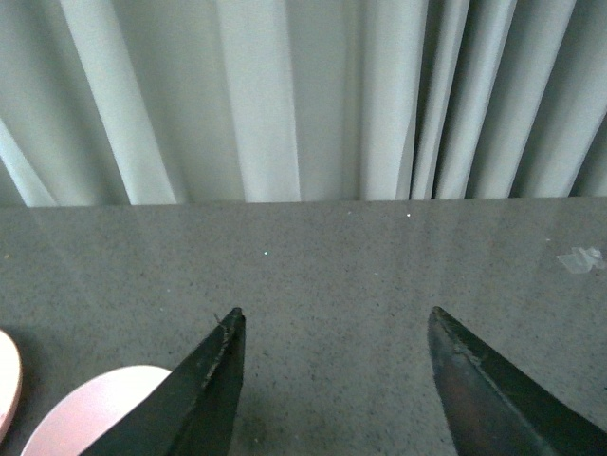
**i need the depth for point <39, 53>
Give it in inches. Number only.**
18.5

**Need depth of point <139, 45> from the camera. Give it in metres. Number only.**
0.453

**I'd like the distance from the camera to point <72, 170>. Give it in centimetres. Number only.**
56.4

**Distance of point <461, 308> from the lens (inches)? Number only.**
15.5

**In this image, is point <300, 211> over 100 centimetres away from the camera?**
nope

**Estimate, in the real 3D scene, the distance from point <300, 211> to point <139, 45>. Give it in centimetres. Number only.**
29.5

